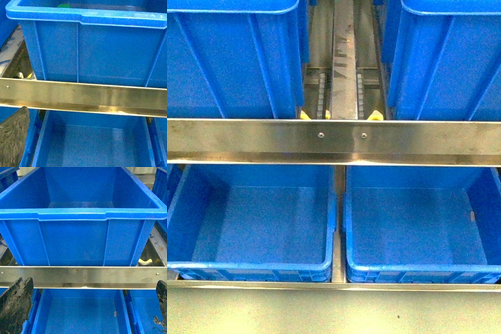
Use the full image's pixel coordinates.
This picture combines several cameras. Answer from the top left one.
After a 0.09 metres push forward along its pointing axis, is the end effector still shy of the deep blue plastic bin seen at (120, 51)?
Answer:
Yes
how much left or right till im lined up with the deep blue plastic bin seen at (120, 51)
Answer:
It's 5.5 centimetres right.
